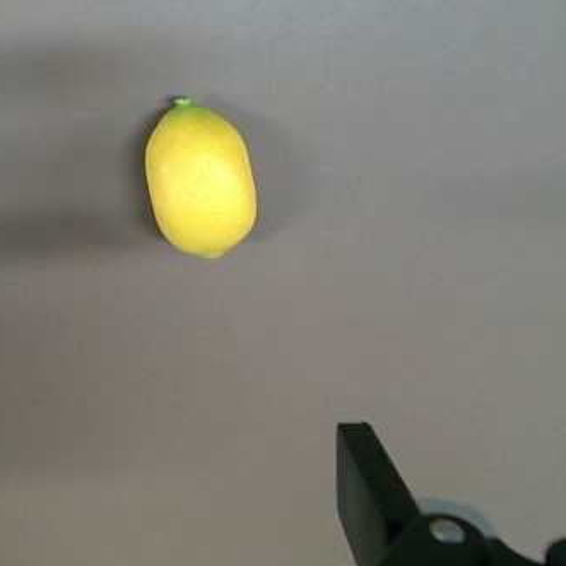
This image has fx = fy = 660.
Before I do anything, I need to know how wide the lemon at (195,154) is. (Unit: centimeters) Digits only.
5.7

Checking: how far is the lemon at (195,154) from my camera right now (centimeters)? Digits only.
35.4

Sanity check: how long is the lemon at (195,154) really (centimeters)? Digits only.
9.3

